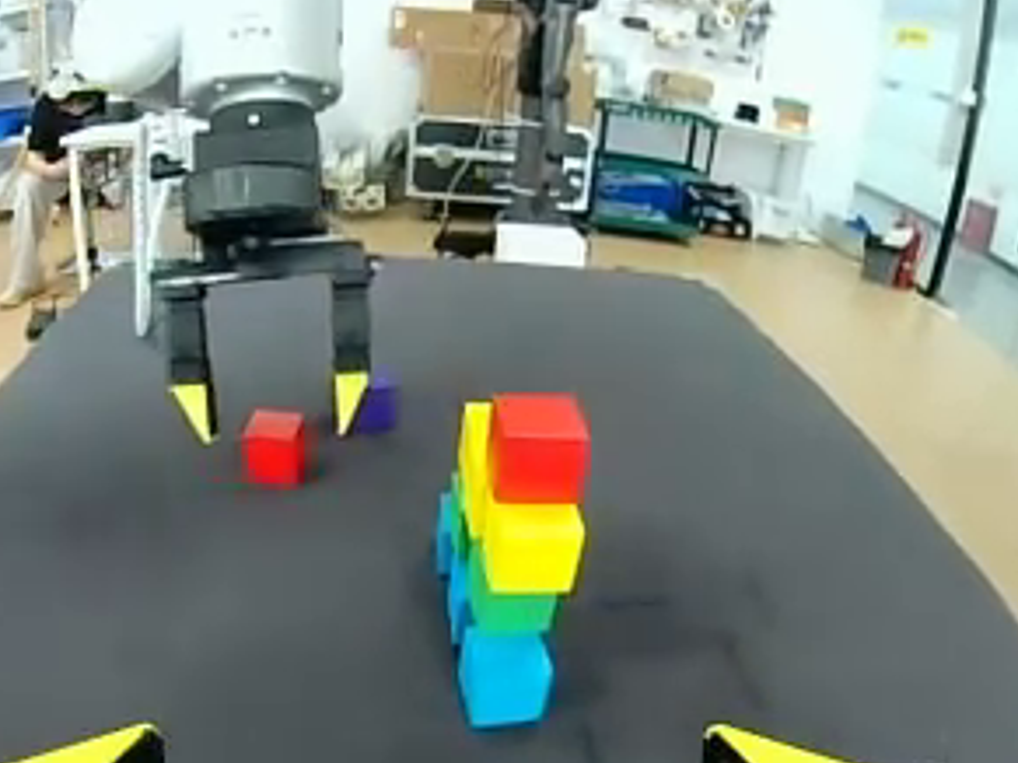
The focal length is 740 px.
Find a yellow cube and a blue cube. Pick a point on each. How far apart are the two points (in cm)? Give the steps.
Yellow cube: pixel (533, 540), depth ≈ 26.0 cm
Blue cube: pixel (502, 663), depth ≈ 27.9 cm
Offset in the image plane ≈ 5.0 cm
Depth offset = 27.9 - 26.0 = 1.9 cm
Straight-line distance = sqrt(offset in the image plane^2 + depth offset^2) = sqrt(5.0^2 + 1.9^2) = 5.3 cm
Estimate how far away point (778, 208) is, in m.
4.17
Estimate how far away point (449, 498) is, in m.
0.35
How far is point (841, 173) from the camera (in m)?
4.30
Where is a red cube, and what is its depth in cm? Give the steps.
Position in the image: (543, 449)
Edge pixels: (538, 397), (538, 502)
Size in pixels = 502 - 397 = 105 px
Physical size ≈ 3.8 cm
Depth = focal length * physical size / size in pixels = 740 * 3.8 / 105 = 26.8 cm
